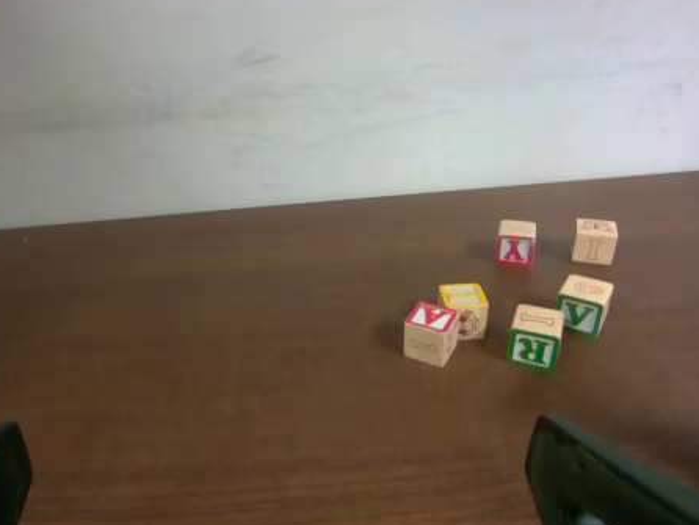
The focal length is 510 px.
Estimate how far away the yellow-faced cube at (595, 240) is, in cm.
44.9
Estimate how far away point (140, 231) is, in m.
0.61
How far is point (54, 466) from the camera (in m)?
0.32
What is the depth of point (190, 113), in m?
0.59
